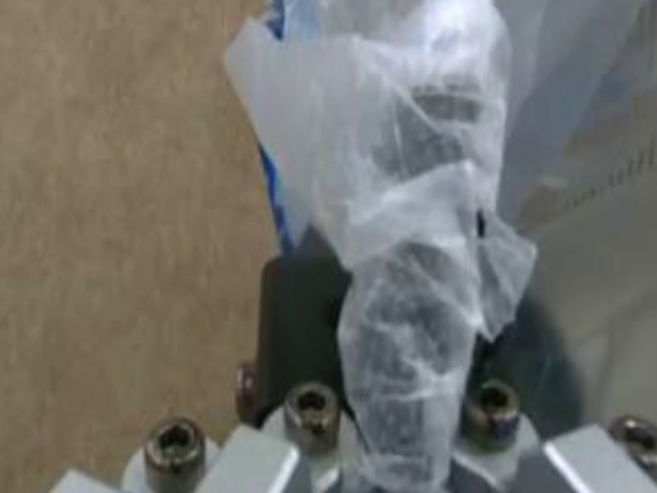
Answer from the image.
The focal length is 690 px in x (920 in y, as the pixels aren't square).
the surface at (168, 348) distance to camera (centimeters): 48.8
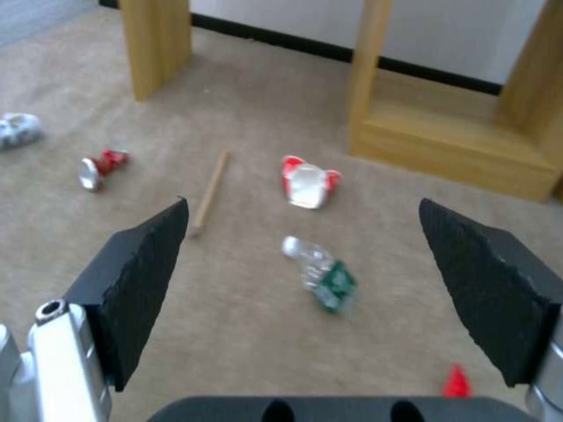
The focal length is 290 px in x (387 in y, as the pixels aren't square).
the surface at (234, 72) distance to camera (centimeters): 109.7
